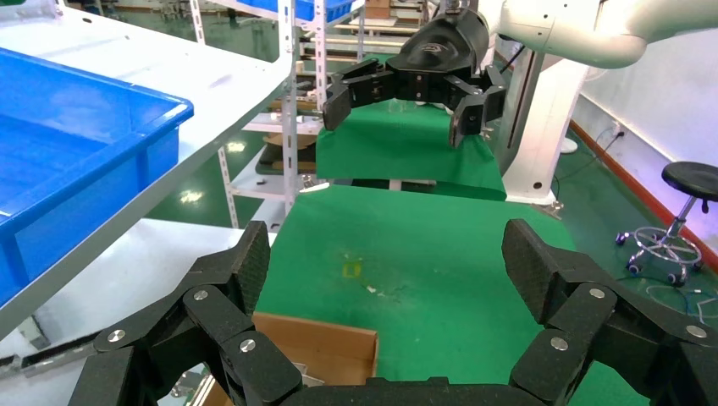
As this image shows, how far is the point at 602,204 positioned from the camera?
247.4 cm

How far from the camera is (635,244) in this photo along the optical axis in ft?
6.95

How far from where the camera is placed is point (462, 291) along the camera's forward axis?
629 mm

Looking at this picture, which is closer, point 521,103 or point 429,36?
point 429,36

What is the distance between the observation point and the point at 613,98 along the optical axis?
293.0 cm

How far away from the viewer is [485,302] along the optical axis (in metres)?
0.61

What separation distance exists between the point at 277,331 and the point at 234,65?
1.576 ft

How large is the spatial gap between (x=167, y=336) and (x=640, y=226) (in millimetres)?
2837

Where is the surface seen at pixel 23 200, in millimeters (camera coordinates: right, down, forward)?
(-191, -4, 207)

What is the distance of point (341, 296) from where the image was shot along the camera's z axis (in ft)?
1.99

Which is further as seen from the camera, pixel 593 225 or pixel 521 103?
pixel 593 225

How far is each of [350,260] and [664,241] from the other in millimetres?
2028

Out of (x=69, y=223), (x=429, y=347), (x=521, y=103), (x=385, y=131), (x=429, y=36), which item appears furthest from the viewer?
(x=521, y=103)

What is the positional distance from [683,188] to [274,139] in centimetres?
194.6

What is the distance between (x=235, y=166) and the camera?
2574 millimetres

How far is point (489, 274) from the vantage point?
66.6 cm

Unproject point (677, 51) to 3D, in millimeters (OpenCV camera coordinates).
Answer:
(2044, -1009, 2352)

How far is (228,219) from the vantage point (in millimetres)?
2135

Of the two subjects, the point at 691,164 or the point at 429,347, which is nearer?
the point at 429,347

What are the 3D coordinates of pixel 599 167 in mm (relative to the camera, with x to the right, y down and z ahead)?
(1902, -317, 2912)

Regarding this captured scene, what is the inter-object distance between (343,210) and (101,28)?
579 mm

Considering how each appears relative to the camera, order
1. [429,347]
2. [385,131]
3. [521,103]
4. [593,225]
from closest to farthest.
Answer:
[429,347]
[385,131]
[521,103]
[593,225]

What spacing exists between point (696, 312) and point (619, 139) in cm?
156.4
